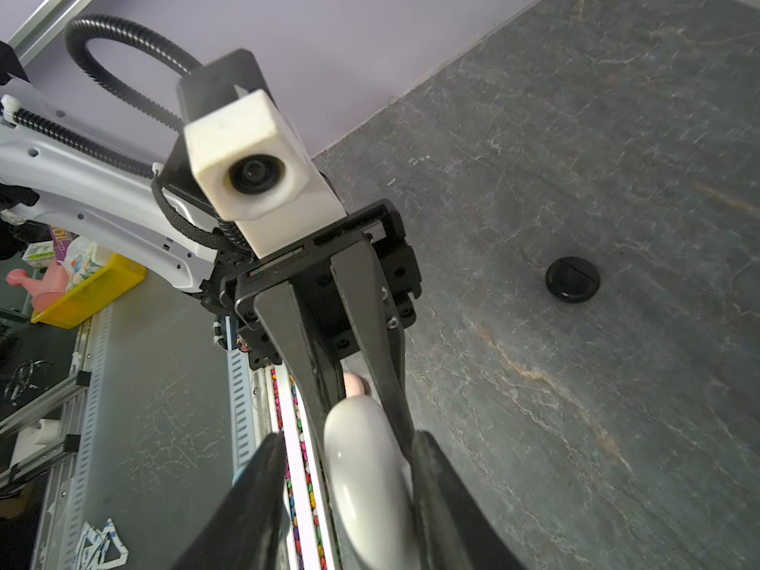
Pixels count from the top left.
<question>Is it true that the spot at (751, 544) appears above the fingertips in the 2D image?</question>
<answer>No.</answer>
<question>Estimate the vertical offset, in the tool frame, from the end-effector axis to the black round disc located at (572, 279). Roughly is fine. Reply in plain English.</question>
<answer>The TCP, moving up or down in the tool frame to center on the black round disc located at (572, 279), needs to go 0.09 metres down.</answer>
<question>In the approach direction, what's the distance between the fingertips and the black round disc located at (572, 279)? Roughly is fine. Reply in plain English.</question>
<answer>The gripper's remaining advance to be level with the black round disc located at (572, 279) is 0.25 metres.</answer>
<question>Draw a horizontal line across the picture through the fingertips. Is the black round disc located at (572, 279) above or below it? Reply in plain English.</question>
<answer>The black round disc located at (572, 279) appears above the fingertips in the picture.</answer>
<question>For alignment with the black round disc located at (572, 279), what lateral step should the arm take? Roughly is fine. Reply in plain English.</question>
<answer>The lateral shift required before the jaws line up with the black round disc located at (572, 279) is 0.25 metres to the right.</answer>
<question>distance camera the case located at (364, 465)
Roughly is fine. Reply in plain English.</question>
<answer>The image puts the case located at (364, 465) at a depth of 0.10 metres.</answer>
